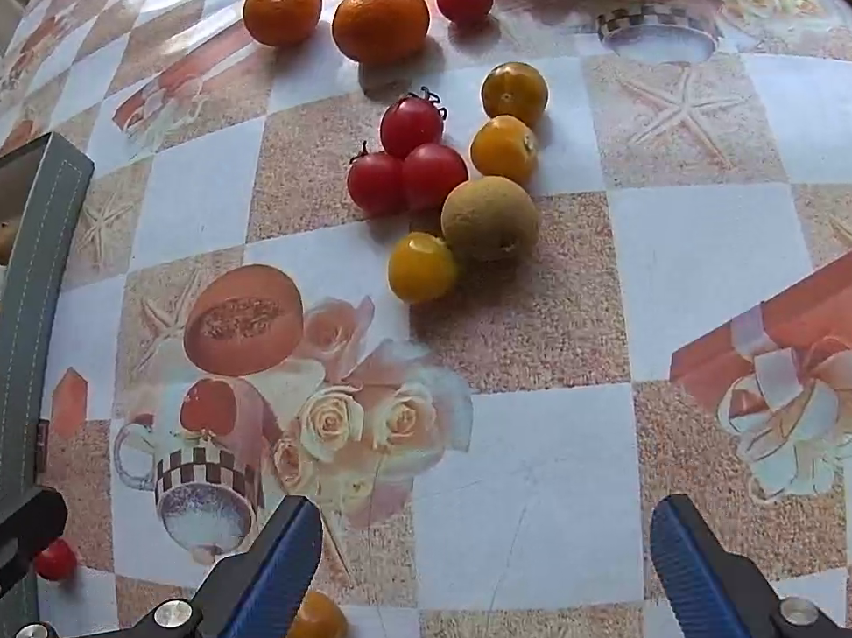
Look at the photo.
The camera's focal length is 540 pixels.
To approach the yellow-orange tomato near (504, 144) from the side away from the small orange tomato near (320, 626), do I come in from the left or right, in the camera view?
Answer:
right
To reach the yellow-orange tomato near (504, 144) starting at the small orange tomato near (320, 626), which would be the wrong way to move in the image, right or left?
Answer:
left
